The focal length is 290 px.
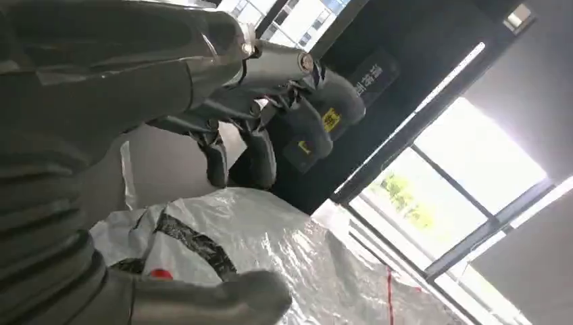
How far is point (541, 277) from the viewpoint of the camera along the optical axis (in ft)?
7.341

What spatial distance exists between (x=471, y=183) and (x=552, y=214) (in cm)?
60.6

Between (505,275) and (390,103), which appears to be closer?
(390,103)

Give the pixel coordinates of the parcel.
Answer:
(283, 250)

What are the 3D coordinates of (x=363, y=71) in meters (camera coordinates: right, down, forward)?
(0.099, -0.128, 0.398)

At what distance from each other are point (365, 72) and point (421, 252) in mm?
2422

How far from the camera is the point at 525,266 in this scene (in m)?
2.252

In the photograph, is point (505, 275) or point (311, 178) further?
point (505, 275)

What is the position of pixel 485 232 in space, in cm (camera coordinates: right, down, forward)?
(155.8, 54.9, 230.1)

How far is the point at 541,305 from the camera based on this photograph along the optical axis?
7.382 feet

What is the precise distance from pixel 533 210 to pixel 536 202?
0.064 metres

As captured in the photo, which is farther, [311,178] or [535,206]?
[535,206]

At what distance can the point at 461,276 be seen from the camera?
234.2cm

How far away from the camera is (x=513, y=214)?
2.277m

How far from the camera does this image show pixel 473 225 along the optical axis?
2.355m

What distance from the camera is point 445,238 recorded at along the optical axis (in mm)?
2393

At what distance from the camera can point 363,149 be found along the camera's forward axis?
1.373ft

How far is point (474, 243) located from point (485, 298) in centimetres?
45.9
